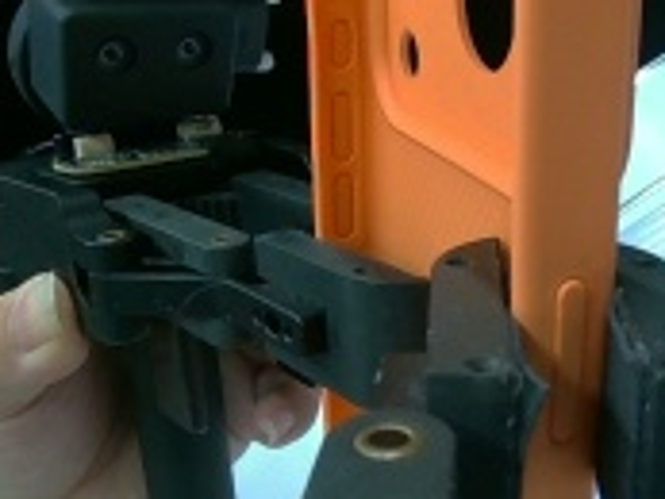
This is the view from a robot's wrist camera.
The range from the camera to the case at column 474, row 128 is 103 millimeters.
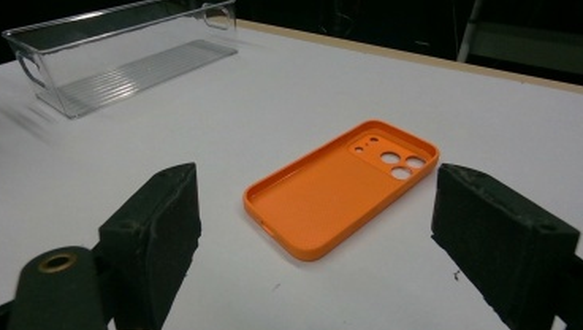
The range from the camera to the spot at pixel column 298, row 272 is 207 millimeters.
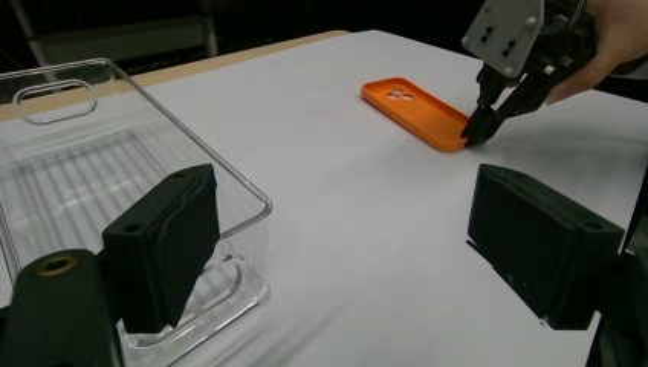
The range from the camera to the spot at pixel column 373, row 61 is 549 millimeters.
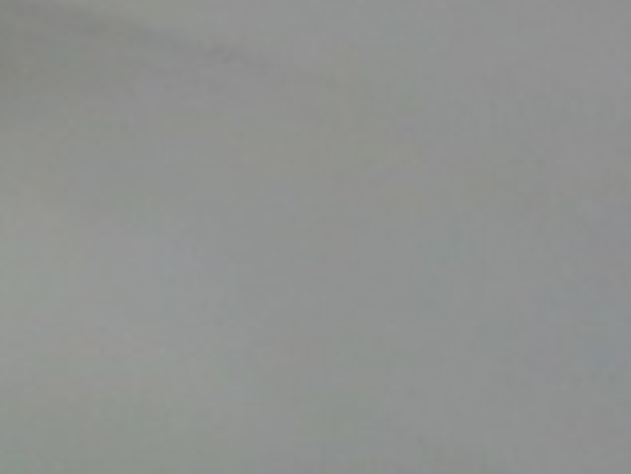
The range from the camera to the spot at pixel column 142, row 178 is 278 millimeters.
